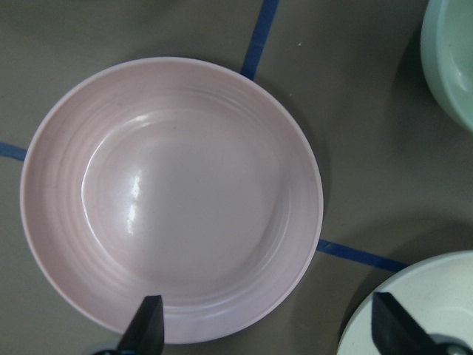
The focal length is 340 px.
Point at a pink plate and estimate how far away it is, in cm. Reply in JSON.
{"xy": [171, 185], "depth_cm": 23.5}
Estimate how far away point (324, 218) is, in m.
0.24
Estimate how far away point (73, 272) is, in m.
0.25
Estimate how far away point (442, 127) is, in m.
0.23
